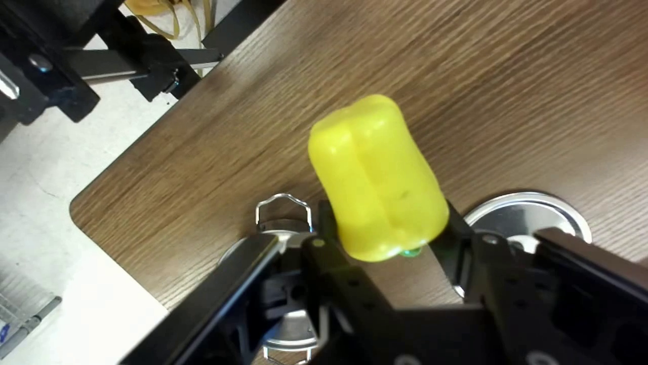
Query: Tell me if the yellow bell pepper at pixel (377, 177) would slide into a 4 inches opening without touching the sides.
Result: yes
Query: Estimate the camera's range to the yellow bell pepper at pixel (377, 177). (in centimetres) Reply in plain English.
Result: From the lens, the yellow bell pepper at pixel (377, 177) is about 14.9 centimetres away.
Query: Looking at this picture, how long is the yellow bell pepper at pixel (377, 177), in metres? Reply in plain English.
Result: Along its longest axis, the yellow bell pepper at pixel (377, 177) measures 0.065 metres.
